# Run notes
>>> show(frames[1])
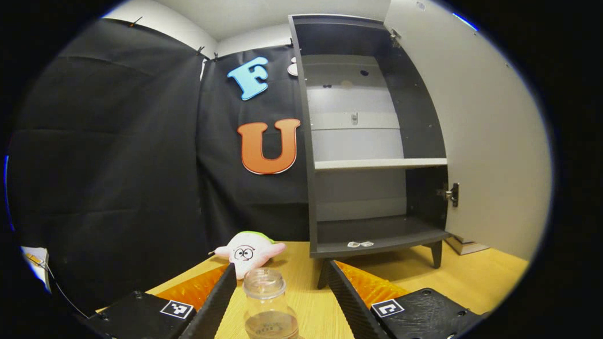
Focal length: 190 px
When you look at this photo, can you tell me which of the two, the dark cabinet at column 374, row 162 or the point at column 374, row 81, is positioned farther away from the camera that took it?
The point at column 374, row 81
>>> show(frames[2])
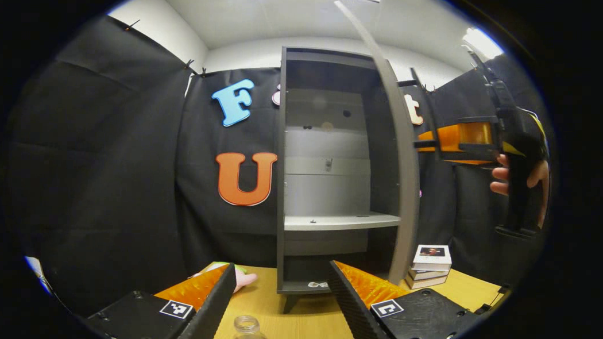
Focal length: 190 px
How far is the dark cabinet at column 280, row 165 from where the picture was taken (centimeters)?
40.9 centimeters
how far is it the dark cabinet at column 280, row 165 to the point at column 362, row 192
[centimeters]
41.2 centimeters
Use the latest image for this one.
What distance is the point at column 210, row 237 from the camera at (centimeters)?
79.0 centimeters
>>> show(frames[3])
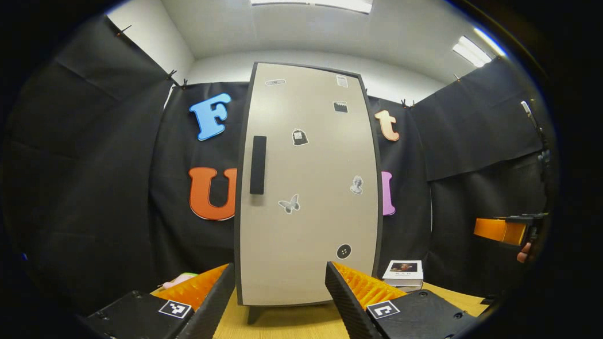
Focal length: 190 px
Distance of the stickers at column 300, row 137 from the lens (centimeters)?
45.3 centimeters
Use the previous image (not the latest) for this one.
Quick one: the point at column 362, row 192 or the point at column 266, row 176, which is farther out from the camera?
The point at column 266, row 176
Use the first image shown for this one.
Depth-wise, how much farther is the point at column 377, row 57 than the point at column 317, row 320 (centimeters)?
40.5 centimeters
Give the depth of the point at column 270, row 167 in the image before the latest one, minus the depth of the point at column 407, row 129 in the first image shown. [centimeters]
29.9 centimeters
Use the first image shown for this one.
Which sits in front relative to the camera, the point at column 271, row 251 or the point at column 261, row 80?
The point at column 271, row 251
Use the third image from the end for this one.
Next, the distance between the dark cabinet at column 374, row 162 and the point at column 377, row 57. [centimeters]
67.9 centimeters
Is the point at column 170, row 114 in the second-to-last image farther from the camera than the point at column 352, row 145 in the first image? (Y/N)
Y
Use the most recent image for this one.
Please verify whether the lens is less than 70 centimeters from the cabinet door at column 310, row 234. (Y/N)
Y
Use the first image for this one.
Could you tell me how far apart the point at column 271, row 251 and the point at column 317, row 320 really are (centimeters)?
28.5 centimeters
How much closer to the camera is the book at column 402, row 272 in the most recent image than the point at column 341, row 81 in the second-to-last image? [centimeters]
17.2 centimeters
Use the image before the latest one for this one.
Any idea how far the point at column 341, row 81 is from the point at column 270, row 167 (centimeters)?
54.2 centimeters
